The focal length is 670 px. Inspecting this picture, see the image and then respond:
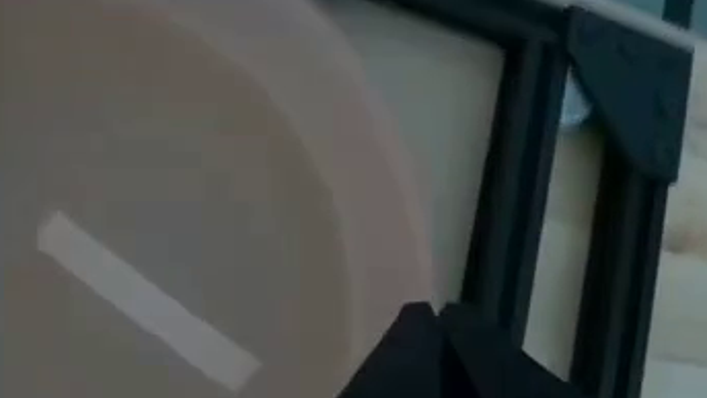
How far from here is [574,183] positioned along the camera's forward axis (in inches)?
10.94

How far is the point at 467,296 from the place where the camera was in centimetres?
25.3

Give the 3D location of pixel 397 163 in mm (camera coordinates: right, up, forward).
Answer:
(17, 13, 248)

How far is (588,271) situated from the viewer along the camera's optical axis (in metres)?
0.275

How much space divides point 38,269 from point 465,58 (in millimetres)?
174

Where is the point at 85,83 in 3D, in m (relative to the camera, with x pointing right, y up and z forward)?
(-0.088, 0.038, 0.223)

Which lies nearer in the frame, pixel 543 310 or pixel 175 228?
pixel 175 228

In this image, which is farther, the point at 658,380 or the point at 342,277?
the point at 658,380

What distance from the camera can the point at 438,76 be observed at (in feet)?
0.866

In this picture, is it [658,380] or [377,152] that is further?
[658,380]

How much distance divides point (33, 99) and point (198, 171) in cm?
5.7

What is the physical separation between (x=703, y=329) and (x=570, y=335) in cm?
7.0

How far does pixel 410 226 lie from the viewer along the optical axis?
244 millimetres

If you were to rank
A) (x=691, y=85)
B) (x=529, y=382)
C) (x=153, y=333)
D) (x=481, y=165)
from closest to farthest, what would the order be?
(x=529, y=382), (x=153, y=333), (x=481, y=165), (x=691, y=85)

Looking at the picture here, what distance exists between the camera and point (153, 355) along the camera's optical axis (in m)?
0.217

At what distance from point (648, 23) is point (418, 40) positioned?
102 mm

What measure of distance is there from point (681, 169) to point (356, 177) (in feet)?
0.511

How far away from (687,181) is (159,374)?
0.237 meters

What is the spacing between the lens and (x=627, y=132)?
26.6cm

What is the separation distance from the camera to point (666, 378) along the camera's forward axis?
0.919ft

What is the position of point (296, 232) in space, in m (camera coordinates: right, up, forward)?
(-0.020, -0.012, 0.234)

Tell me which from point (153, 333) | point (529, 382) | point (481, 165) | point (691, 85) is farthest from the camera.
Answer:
point (691, 85)

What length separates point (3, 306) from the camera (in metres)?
0.207
